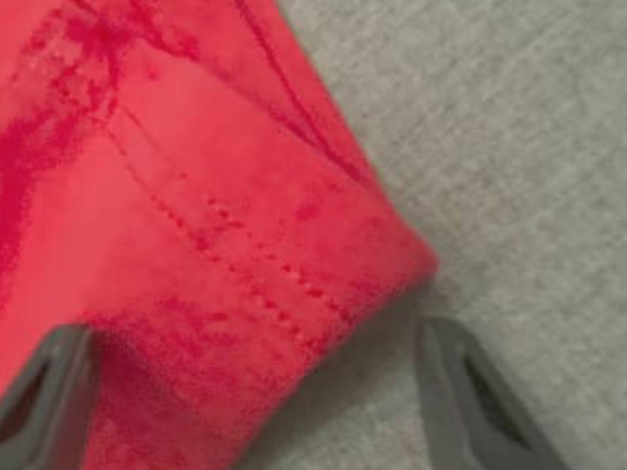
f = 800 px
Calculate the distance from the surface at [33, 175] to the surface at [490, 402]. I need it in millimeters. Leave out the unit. 94
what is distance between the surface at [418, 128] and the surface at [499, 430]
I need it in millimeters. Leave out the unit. 45
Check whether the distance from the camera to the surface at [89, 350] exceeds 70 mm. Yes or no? Yes
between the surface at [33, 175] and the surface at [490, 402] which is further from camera surface at [33, 175]
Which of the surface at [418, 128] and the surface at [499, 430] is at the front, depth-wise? surface at [499, 430]
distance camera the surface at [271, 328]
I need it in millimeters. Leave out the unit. 104
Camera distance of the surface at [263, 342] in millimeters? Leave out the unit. 104
